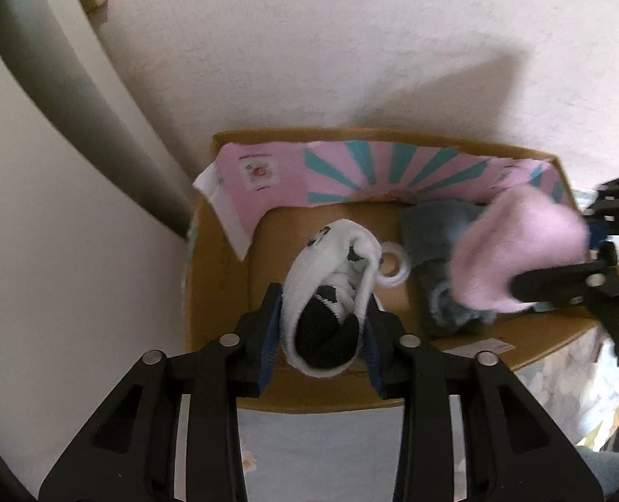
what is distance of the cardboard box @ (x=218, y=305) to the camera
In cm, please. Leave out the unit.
18
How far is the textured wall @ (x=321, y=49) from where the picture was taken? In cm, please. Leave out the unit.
13
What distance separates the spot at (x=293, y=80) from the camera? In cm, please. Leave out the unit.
15
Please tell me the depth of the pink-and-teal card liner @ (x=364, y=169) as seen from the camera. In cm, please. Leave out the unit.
21
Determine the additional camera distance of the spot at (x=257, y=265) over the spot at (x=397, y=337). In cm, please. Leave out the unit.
17
